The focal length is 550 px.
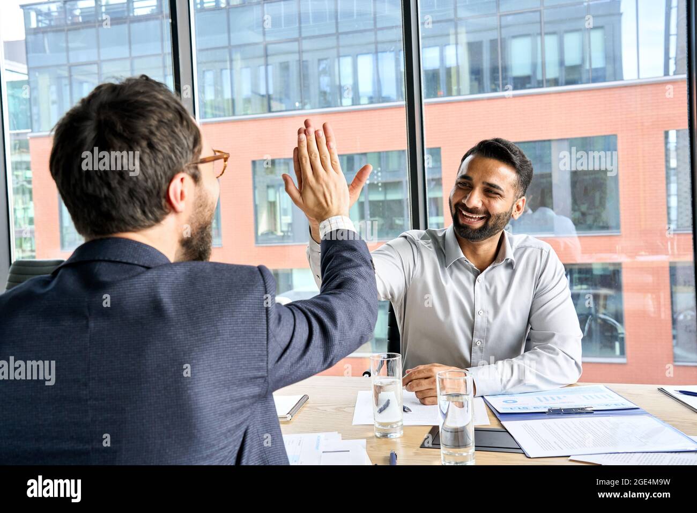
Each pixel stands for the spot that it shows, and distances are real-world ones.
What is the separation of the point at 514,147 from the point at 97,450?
1918 mm

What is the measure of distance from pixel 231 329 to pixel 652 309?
13.0 ft

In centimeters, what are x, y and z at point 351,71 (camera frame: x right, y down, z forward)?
(2, -143, 421)

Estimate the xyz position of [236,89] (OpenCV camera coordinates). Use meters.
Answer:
(-0.93, -1.39, 4.56)

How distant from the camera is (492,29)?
3.84 meters

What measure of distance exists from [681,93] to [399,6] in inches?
71.6

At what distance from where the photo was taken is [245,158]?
4637 millimetres

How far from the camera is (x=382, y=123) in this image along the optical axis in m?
3.99

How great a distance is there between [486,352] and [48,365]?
1.58 m

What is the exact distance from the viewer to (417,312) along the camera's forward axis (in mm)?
2115

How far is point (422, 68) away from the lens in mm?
3301

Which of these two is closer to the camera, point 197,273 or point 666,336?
point 197,273

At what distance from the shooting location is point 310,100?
4.40 m

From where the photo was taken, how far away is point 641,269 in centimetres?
390

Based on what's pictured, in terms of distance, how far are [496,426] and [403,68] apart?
99.4 inches

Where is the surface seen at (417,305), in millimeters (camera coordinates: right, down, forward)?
(270, 189, 2125)

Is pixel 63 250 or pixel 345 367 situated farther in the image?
pixel 63 250

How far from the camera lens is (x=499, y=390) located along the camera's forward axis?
1.59 m

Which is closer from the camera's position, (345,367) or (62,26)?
(345,367)

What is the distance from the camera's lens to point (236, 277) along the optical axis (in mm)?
799

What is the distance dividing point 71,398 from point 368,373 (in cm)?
116
